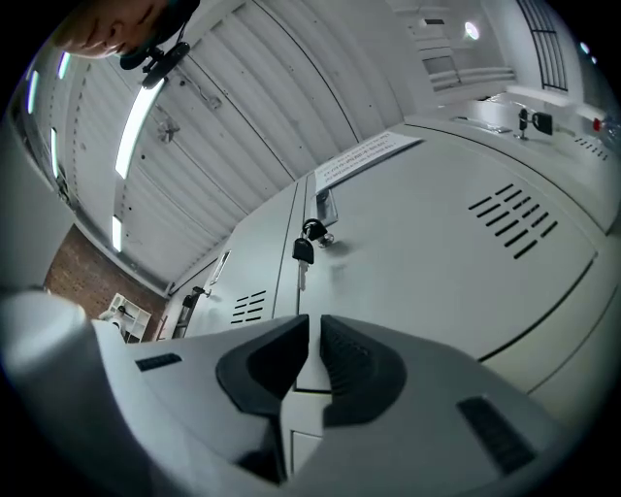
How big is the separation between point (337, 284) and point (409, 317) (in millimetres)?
61

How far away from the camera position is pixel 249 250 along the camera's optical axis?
10.83 inches

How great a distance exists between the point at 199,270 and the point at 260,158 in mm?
2294

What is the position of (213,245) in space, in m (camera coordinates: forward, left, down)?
(2.093, 1.605, -0.013)

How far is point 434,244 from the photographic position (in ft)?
0.300

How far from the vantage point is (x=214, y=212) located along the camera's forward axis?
1.671 metres

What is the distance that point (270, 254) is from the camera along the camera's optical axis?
218 millimetres

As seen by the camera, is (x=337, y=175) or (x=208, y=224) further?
(x=208, y=224)

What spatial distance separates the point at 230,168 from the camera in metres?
1.313

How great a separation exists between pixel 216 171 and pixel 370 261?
1.815 m

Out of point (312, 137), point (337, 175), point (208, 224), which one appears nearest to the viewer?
point (337, 175)

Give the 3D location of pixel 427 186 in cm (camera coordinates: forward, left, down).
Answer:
(12.5, -11.9, -6.2)

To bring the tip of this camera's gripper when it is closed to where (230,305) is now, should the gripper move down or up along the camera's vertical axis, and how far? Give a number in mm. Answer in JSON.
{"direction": "down", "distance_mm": 37}

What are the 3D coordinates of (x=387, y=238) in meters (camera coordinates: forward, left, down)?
(0.120, -0.064, -0.007)

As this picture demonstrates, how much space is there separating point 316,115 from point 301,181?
1.148m

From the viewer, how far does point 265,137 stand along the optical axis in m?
1.135

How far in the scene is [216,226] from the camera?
1.840 m

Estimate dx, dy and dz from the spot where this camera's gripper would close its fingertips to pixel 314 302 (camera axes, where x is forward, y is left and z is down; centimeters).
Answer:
(1.5, -0.8, -0.4)

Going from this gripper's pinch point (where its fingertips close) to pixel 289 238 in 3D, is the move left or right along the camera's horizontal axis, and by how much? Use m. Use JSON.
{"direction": "left", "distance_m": 0.029}

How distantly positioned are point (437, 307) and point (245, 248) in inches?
12.37

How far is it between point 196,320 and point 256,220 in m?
0.278

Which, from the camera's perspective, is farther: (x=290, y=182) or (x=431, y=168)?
(x=290, y=182)

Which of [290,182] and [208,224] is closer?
[290,182]

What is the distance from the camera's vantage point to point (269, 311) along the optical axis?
14.5 cm

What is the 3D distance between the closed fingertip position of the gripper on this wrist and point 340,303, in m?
0.029

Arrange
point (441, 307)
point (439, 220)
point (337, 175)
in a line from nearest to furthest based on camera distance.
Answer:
point (441, 307) < point (439, 220) < point (337, 175)

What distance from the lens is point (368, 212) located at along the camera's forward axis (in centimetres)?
15.4
